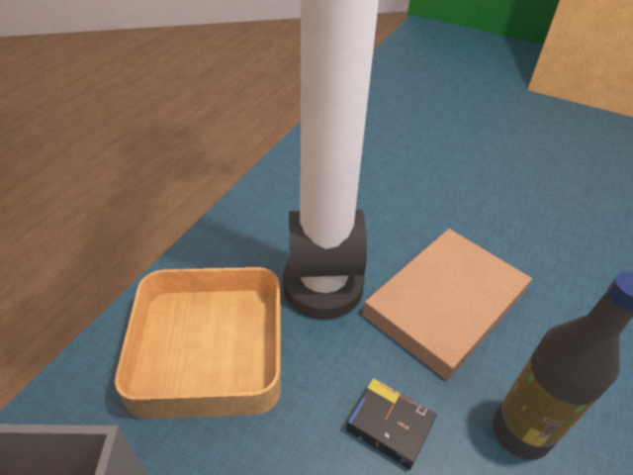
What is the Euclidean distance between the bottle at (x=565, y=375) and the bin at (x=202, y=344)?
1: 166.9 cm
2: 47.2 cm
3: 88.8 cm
2
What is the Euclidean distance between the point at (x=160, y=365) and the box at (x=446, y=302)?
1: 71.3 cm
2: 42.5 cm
2
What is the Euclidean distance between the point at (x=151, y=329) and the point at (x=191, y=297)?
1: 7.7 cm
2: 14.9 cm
1
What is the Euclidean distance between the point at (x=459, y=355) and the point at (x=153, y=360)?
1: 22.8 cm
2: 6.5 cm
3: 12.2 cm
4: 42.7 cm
4
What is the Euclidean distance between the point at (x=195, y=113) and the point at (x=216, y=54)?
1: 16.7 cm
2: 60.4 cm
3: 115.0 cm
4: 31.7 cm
2
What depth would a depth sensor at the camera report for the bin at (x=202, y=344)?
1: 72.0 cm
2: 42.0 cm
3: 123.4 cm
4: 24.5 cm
1
